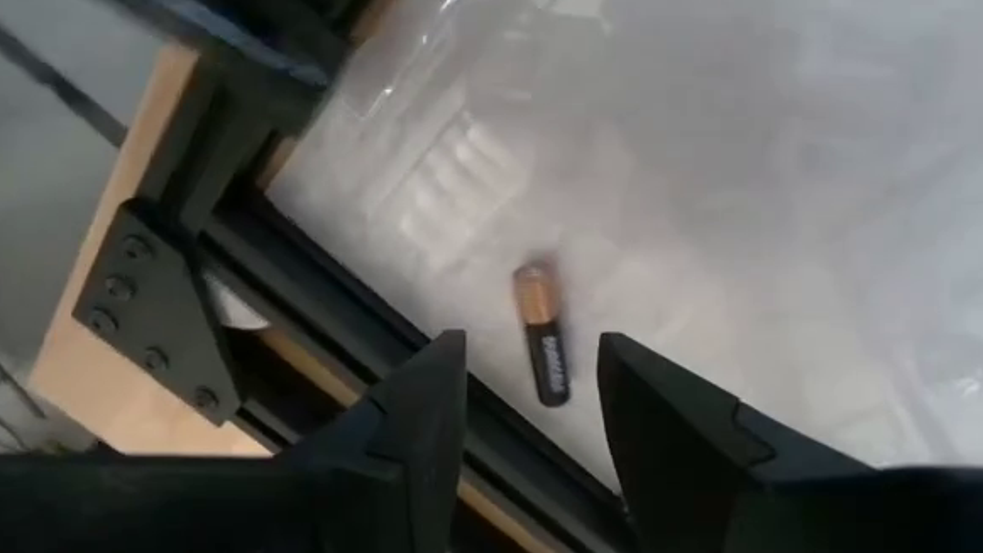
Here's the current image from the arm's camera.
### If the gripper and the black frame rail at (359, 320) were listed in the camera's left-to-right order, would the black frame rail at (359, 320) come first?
Yes

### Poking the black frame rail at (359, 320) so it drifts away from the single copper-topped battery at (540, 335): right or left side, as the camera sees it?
Right

